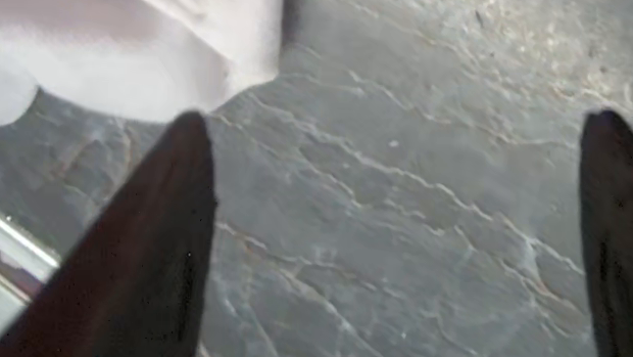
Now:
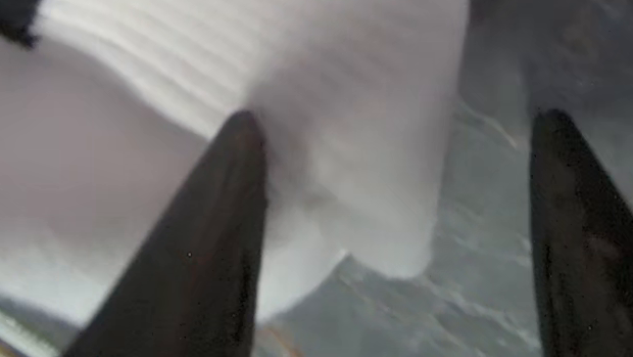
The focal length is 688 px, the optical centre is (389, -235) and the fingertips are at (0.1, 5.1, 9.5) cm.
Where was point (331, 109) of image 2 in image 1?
out of view
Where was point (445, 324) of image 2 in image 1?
[306, 155]
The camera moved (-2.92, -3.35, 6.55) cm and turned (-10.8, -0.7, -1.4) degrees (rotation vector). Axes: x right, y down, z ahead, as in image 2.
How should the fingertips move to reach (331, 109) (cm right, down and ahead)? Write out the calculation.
Same point in image 1: out of view, so can't triangulate
Depth: about 8.5 cm
Right of the camera: about -0.7 cm
Down from the camera: about 4.0 cm
Offset = (right, down, depth) - fingertips = (-0.7, 4.0, 8.5) - (0.1, 5.1, 9.5) = (-0.8, -1.1, -1.0) cm
Between the fingers? maybe
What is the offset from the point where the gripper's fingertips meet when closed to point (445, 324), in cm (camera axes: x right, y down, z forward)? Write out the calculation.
Same point in image 1: (306, 155)
Lens distortion: small
Without the rotation = (306, 155) rotated by (10.8, 0.7, 1.4) degrees = (314, -4)
Shift in y = -4 - 324 = -328 px
Pixels from centre = -4 - (-235) = 231 px
Depth = (focal length * move down - pixels from centre * move ahead) / shift = (688 * (-3.35) - 231 * 6.55) / (-328) = (-2304.8 - 1513.05) / (-328) = -3817.85 / (-328) = 11.6 cm
Right of the camera: about 0.9 cm
Down from the camera: about 8.8 cm
Offset = (right, down, depth) - fingertips = (0.9, 8.8, 11.6) - (0.1, 5.1, 9.5) = (0.8, 3.7, 2.1) cm
Between the fingers? no
